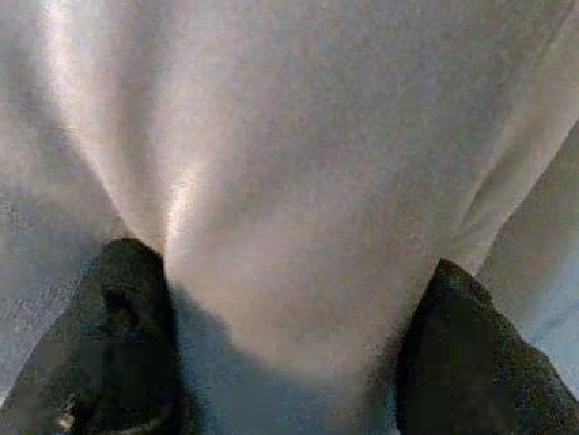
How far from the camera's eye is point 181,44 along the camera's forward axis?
0.065 meters

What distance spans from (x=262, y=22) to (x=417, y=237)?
1.31 inches

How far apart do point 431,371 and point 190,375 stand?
0.034 metres

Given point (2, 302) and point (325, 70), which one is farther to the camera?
point (2, 302)

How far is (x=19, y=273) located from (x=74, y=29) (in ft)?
0.138

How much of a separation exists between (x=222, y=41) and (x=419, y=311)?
0.044m

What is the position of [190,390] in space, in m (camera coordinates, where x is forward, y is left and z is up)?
(0.079, 0.015, -0.026)

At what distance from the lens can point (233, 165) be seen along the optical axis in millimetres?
68

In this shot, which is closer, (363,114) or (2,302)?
(363,114)

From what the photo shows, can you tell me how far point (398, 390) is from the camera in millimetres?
79

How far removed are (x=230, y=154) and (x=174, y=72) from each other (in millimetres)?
12

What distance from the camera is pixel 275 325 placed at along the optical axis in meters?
0.075

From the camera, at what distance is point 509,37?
65 mm

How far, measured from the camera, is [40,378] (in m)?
0.062

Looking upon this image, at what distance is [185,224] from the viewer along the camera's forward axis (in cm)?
7.4

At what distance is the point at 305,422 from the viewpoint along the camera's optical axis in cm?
8.2

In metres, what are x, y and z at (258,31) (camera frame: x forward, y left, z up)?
(0.062, 0.004, 0.021)

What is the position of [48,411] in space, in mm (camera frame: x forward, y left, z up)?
(57, 27, -21)

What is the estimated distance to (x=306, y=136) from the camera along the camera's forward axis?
66 mm
